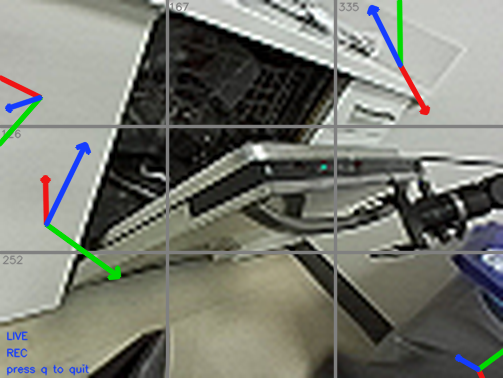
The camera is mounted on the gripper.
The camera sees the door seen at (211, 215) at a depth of 0.549 meters.
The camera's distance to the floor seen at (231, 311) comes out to 1.269 meters.
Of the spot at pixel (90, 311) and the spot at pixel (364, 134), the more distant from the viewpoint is the spot at pixel (364, 134).
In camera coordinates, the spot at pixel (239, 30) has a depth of 0.521 meters.
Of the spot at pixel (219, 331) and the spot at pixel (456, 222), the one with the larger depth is the spot at pixel (219, 331).
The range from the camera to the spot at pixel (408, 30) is 1.318 meters.
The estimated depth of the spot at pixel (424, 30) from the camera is 1.287 meters.
